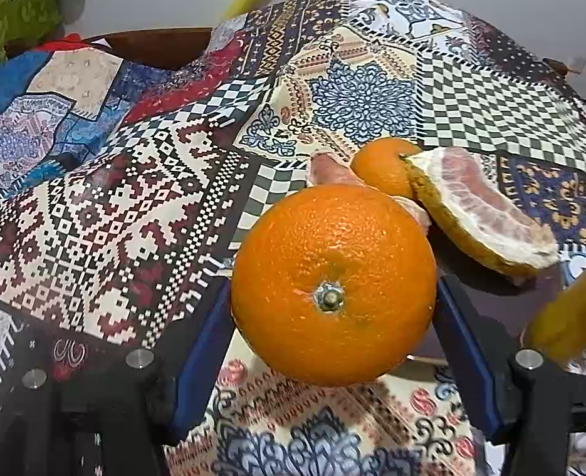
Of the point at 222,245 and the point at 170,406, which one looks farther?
the point at 222,245

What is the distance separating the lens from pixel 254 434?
0.579 feet

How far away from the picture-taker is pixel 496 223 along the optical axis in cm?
21.1

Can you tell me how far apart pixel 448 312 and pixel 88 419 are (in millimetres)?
91

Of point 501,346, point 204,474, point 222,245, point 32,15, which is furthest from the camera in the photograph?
point 32,15

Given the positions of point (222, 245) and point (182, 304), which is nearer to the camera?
point (182, 304)

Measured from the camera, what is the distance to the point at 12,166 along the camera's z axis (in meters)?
0.531

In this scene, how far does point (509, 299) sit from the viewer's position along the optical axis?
224 mm

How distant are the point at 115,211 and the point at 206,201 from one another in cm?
6.9

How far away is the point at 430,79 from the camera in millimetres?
413

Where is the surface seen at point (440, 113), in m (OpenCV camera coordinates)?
(0.159, -0.132, 0.378)

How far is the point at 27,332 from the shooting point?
8.50 inches

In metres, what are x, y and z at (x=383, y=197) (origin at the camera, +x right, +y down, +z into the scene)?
(0.027, -0.012, 0.111)

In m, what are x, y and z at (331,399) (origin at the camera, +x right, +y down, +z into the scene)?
(0.018, 0.087, 0.195)

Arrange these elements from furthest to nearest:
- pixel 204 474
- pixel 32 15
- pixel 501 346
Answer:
pixel 32 15, pixel 204 474, pixel 501 346

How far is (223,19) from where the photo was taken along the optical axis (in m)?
1.239

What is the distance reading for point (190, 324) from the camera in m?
0.095

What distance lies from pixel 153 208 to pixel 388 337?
0.201m

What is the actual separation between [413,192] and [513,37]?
4.765ft

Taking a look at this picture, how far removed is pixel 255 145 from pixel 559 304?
267 millimetres

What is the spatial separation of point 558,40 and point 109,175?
171.6 cm

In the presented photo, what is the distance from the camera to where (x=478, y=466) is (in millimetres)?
168

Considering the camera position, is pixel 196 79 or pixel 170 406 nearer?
pixel 170 406
